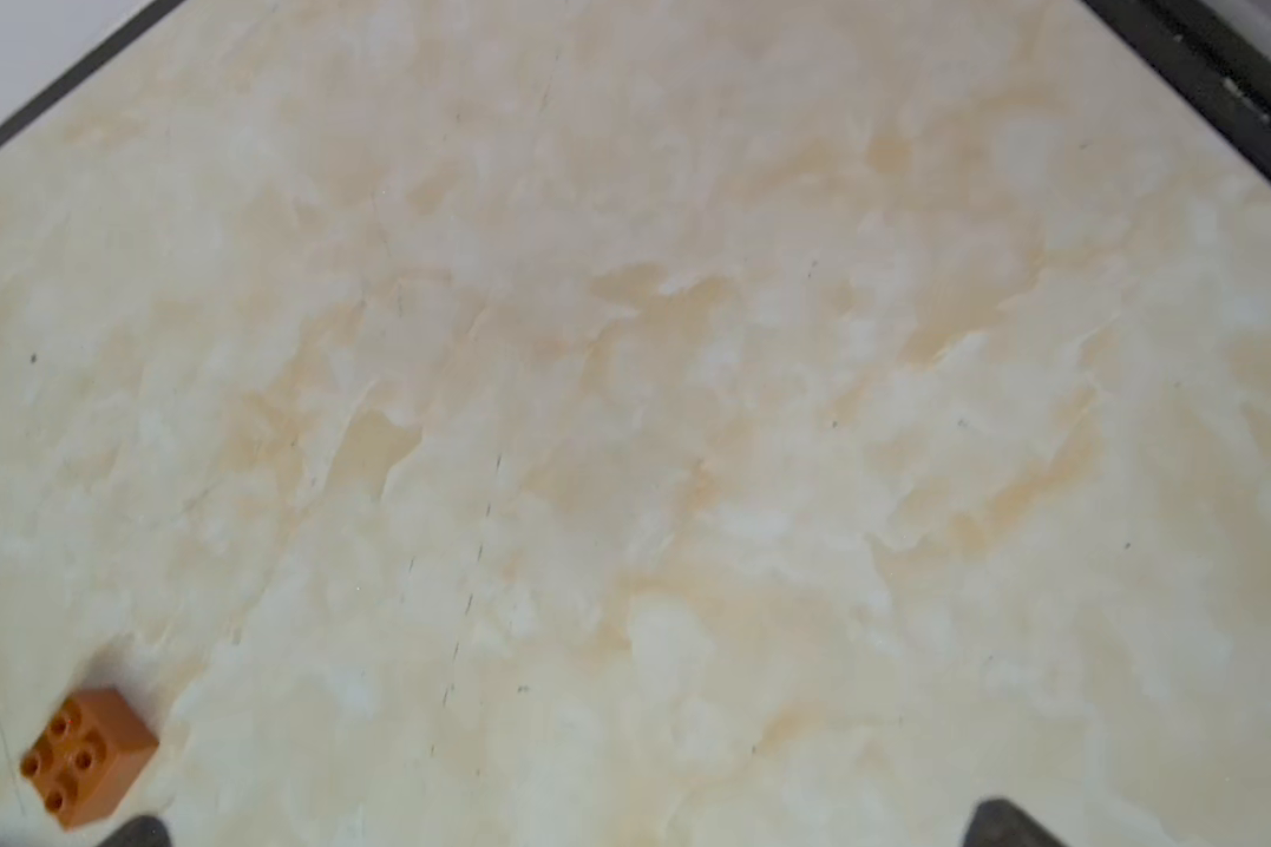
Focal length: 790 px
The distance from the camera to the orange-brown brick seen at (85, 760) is 0.281 meters.
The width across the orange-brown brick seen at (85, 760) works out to 0.035 meters.
